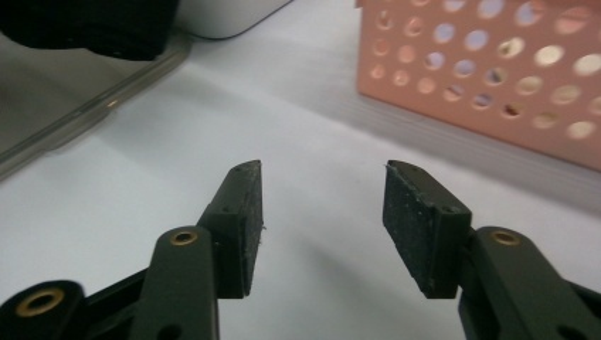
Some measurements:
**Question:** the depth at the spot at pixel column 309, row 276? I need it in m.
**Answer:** About 0.130 meters from the camera.

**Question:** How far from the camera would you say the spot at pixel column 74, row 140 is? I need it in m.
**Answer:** I'd estimate 0.188 meters.

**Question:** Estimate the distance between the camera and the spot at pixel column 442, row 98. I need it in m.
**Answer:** 0.173 meters or so.

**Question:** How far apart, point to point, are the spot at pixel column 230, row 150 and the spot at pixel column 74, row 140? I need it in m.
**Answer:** About 0.099 meters apart.

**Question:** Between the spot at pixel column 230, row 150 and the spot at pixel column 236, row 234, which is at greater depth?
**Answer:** The spot at pixel column 230, row 150 lies farther out.

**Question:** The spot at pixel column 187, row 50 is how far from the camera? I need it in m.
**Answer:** Roughly 0.247 meters from the viewpoint.

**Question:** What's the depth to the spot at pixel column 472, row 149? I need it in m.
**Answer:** Its depth is about 0.171 meters.

